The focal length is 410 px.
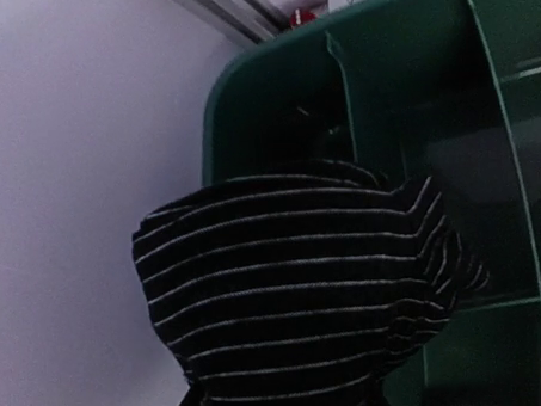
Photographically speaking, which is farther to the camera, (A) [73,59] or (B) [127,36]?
(B) [127,36]

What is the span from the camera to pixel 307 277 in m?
0.073

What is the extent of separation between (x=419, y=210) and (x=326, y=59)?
0.370ft

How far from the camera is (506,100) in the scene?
0.177 metres

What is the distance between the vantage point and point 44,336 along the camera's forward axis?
0.149 metres

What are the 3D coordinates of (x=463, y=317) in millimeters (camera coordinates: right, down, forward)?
(91, 55, 173)

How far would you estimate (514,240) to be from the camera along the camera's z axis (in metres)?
0.166

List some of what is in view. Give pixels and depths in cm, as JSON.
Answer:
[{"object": "green divided tray", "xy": [526, 56], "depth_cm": 16.1}]

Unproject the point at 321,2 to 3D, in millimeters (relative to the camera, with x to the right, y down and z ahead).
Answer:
(39, -154, 287)

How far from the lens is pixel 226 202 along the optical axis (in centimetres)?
7.7

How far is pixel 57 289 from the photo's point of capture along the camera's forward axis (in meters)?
0.158

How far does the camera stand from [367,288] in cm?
7.4

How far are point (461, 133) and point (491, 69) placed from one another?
6.7 centimetres

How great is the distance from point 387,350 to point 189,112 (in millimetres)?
198

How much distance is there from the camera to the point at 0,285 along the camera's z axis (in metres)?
0.137

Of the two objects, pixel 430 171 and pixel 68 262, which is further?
pixel 430 171

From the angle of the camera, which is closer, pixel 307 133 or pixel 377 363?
pixel 377 363

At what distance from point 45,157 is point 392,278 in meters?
0.155
